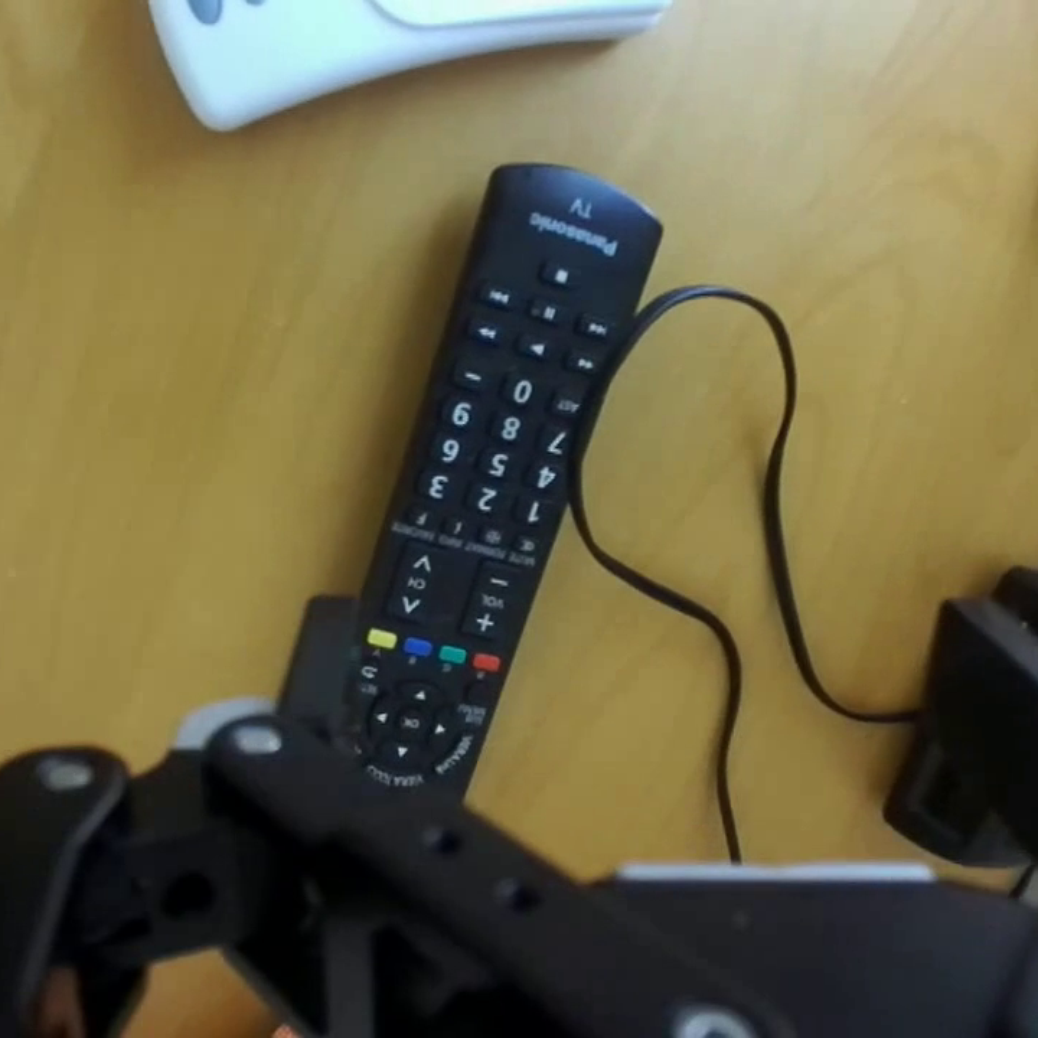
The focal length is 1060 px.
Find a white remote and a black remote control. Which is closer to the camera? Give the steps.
White remote: pixel (261, 52), depth ≈ 25.0 cm
Black remote control: pixel (562, 250), depth ≈ 28.4 cm
Comparison: 25.0 < 28.4
Closer to the camera: white remote
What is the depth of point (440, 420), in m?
0.290
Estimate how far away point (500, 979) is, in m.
0.076
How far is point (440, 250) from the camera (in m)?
0.302
